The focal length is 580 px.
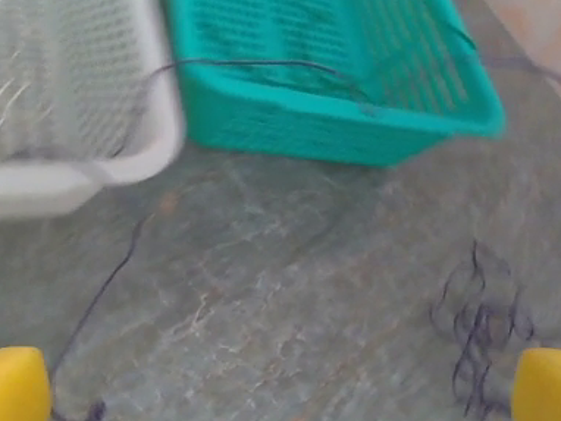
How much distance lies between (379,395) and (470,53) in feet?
0.924

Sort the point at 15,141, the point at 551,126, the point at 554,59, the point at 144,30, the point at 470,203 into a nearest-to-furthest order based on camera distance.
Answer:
the point at 144,30 < the point at 15,141 < the point at 470,203 < the point at 551,126 < the point at 554,59

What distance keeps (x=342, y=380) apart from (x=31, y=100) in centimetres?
28.6

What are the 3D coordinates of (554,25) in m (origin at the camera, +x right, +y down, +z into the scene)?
(0.390, -0.263, 0.803)

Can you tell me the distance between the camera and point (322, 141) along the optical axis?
440mm

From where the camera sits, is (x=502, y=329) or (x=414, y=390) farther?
(x=502, y=329)

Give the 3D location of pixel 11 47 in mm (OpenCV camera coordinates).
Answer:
(-197, -119, 409)

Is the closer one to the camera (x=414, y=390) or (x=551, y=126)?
(x=414, y=390)

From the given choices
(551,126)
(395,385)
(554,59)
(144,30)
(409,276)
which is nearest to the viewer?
(144,30)

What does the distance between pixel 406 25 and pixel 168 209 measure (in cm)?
29.4

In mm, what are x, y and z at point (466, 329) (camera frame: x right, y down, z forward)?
(145, 92, 462)

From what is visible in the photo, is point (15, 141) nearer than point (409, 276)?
Yes

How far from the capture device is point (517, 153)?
61.8cm

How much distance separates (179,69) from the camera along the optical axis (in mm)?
351

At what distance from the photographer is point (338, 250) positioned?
1.474 ft

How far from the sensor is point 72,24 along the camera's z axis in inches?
16.14

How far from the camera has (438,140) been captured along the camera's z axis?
0.457 metres

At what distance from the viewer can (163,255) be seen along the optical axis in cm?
38.5

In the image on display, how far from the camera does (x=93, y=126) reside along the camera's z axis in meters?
0.371

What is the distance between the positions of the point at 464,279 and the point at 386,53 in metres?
0.224

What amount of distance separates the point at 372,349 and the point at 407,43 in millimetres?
284

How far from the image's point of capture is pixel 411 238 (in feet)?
1.603

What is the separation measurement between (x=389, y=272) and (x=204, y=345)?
0.544ft
